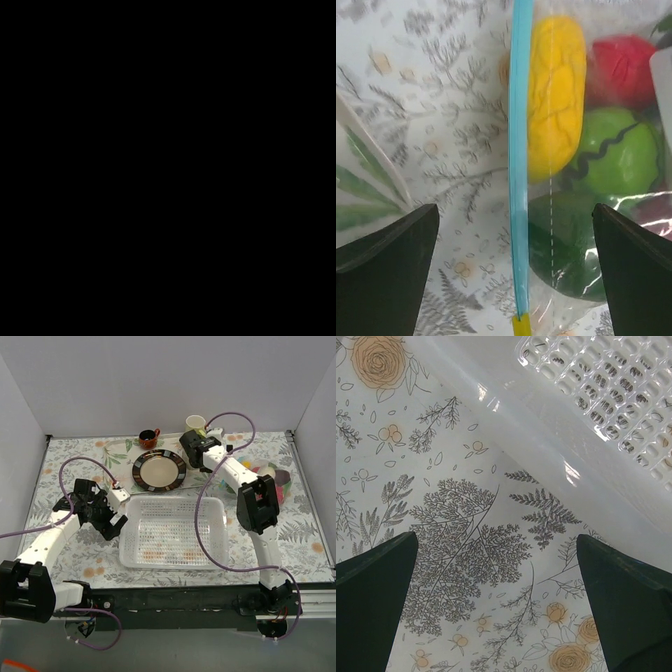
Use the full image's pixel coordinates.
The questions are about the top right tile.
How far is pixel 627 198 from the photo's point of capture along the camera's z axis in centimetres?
20.4

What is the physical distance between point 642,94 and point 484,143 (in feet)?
0.400

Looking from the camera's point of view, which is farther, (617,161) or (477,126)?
(477,126)

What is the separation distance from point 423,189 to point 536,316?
117 millimetres

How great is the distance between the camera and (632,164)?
205 millimetres

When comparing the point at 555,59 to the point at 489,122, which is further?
the point at 489,122

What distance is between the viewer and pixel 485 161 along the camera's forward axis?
0.255 m

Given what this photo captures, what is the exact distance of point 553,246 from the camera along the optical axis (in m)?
0.189

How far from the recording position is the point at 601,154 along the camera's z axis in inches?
8.20

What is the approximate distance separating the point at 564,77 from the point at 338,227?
0.176 metres

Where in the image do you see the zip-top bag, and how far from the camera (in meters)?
(570, 253), 0.186 meters

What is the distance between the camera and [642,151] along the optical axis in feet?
0.681

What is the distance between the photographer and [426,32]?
0.236 metres

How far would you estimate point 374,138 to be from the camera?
0.734 ft

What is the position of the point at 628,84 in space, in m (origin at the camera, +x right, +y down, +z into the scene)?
(0.089, -0.060, 0.226)

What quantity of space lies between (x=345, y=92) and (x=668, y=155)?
0.710 feet

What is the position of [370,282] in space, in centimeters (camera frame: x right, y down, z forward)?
(-3.5, 3.0, 8.5)

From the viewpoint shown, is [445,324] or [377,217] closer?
[377,217]
